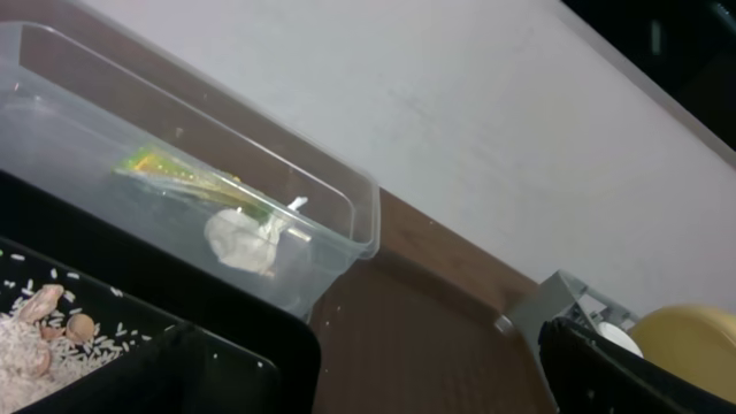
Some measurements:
Where along the depth axis is the surface at (40, 340), counting from the camera, in centimeters? Round it.
20 centimeters

Which is closest to the camera between the surface at (583, 136) and the surface at (469, 351)?
the surface at (469, 351)

Guess how far the surface at (543, 219) is from the lens. I need it in centimeters. Round it.
67 centimeters

how far between the surface at (40, 340) and the surface at (185, 258)
I need it in centimeters. Round it.
11 centimeters

What is the depth value of the surface at (377, 222), in centimeters? Round it.
30 centimeters

How far does the surface at (36, 83) lie from the point of view of this shot, in centimeters? Round it.
31 centimeters

Depth reading at the surface at (185, 258), in centimeters? Round it.
29 centimeters

